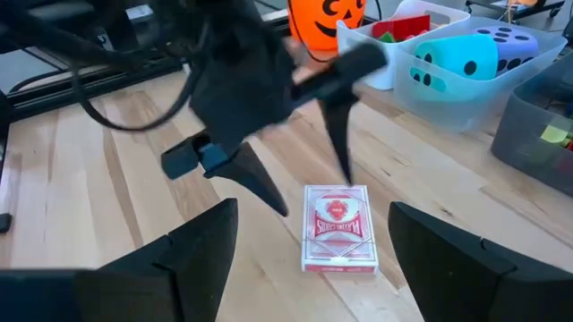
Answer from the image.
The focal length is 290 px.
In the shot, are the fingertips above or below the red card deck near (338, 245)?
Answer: above
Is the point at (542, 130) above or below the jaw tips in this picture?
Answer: above
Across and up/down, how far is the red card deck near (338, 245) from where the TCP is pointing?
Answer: right 37 mm; down 111 mm
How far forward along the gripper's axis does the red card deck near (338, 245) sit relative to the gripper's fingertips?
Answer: 128 mm
